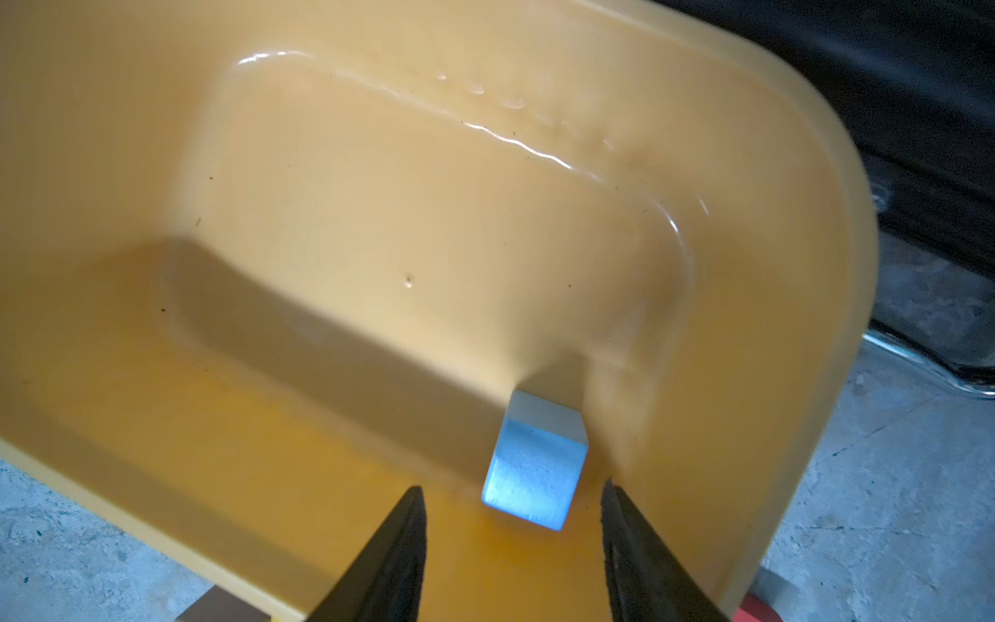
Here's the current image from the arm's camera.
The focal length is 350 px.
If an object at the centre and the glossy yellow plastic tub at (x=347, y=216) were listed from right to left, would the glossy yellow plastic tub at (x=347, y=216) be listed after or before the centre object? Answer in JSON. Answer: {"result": "after"}
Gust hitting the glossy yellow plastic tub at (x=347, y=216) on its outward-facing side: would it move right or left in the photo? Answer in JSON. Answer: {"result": "right"}
